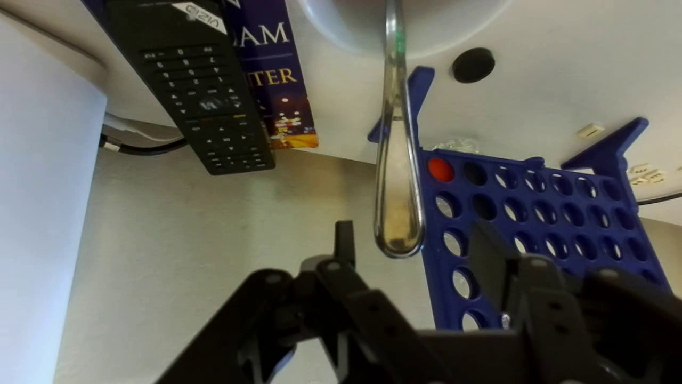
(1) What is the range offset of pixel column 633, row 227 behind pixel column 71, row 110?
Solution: 150mm
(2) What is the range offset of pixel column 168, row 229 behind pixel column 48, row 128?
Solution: 129mm
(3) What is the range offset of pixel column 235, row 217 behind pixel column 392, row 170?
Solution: 224mm
